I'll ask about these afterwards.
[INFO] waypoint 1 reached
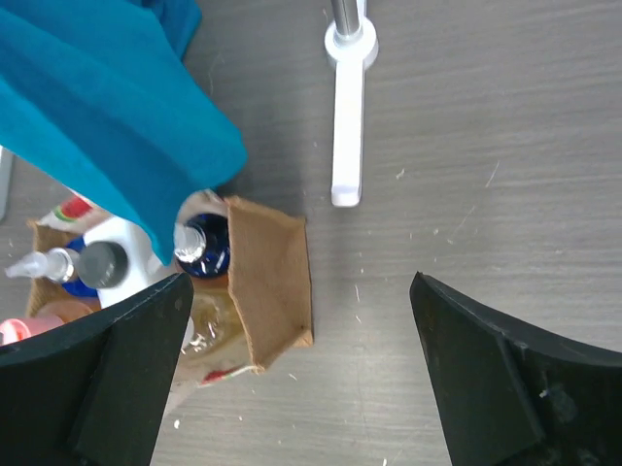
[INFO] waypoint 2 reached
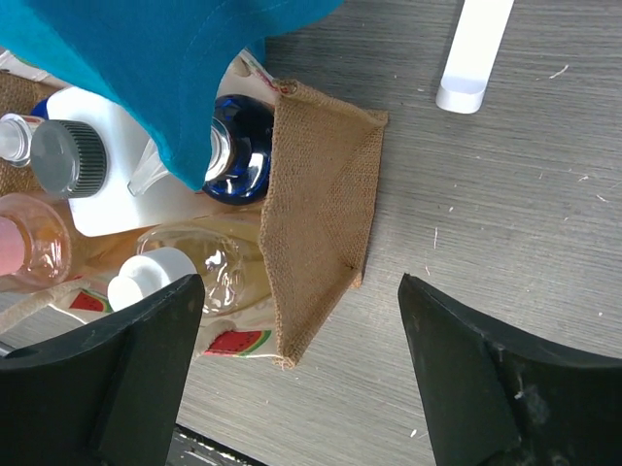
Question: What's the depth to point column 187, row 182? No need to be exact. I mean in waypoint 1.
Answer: Approx. 235 mm.

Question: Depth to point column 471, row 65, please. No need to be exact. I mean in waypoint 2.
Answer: Approx. 247 mm.

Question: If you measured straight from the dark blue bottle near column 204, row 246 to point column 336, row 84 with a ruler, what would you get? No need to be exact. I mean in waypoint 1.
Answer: Approx. 245 mm.

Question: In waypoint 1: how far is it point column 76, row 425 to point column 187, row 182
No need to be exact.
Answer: Approx. 175 mm.

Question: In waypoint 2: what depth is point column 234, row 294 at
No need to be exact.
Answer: Approx. 188 mm.

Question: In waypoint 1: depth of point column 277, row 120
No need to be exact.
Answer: Approx. 451 mm.

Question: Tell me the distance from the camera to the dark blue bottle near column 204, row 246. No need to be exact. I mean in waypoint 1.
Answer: Approx. 285 mm.

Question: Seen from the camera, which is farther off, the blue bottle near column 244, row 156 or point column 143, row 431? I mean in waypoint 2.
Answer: The blue bottle near column 244, row 156.

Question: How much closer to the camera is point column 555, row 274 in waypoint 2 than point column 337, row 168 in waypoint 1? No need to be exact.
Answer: 137 mm.

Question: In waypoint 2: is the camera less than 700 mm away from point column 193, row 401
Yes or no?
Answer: Yes.

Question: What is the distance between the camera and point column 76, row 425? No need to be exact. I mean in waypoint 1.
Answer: Approx. 78 mm.

